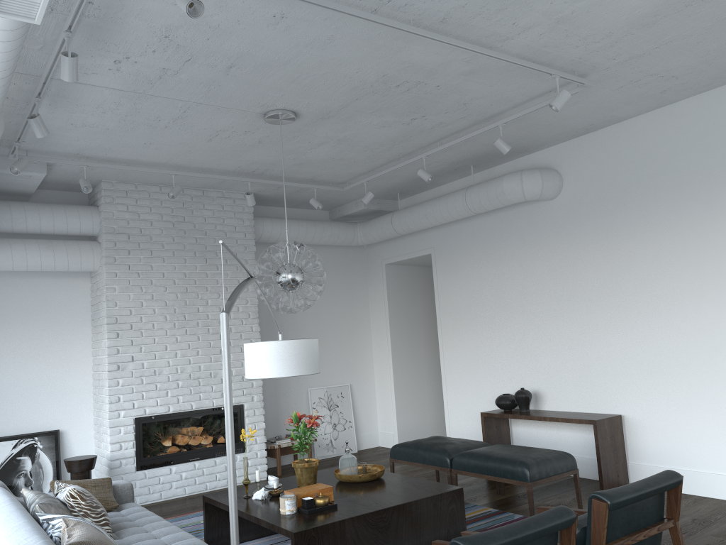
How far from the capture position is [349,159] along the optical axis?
622 cm

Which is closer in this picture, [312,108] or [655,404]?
[312,108]

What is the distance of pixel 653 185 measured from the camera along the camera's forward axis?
17.8 ft

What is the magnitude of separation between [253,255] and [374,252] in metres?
2.07

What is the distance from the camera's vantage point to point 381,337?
8.53m

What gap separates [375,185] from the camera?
289 inches

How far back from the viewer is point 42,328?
6.35 meters

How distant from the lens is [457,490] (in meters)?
4.22

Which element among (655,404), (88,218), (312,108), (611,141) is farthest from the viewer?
(88,218)

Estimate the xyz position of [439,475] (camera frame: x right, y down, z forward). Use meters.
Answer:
(0.76, 2.01, 6.24)

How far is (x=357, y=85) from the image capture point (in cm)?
444

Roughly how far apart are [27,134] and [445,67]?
3.28 metres

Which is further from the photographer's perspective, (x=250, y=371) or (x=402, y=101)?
(x=402, y=101)

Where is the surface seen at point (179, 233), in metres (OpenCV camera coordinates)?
(-1.95, -0.41, 6.69)

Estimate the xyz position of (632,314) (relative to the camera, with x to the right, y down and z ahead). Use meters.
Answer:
(2.38, 0.37, 5.57)

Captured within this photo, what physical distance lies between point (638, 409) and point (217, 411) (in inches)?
163

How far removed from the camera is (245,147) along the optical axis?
221 inches

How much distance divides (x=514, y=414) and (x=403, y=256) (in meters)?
2.77

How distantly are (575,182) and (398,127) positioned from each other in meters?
1.90

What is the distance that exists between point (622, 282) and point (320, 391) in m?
4.04

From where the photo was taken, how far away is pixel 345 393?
8.30 m

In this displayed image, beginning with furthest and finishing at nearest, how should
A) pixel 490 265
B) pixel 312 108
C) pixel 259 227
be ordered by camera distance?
1. pixel 259 227
2. pixel 490 265
3. pixel 312 108
